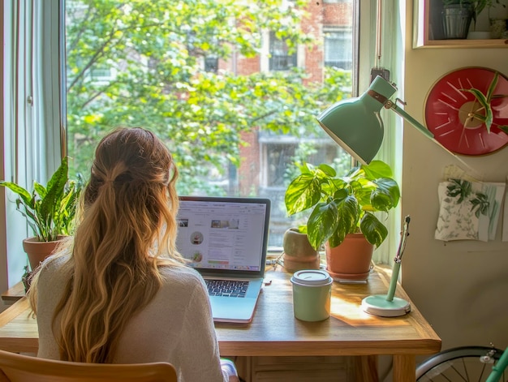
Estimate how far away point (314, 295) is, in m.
1.329
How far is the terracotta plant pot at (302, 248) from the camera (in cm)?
171.5
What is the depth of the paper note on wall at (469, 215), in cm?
164.1
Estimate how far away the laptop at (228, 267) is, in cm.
164.8
